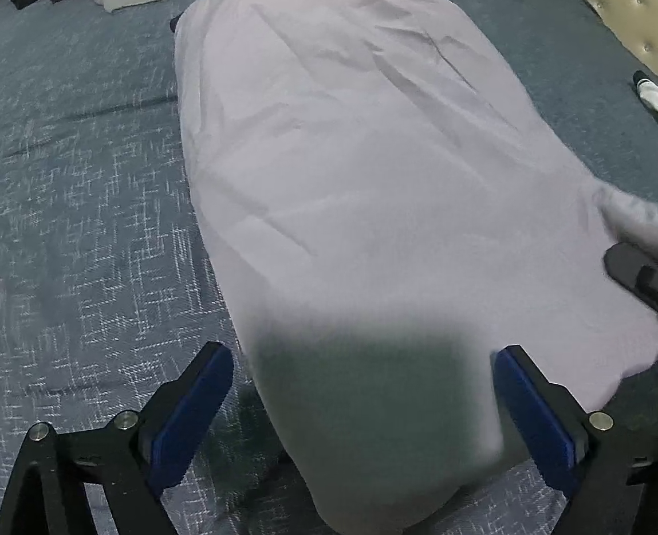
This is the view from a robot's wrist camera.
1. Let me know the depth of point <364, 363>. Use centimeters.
10 cm
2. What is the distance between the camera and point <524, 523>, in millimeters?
150 mm
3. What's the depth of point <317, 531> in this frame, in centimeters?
15 cm
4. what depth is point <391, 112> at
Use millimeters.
148 mm
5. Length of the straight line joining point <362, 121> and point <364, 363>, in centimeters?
10 cm
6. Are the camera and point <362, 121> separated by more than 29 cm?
No
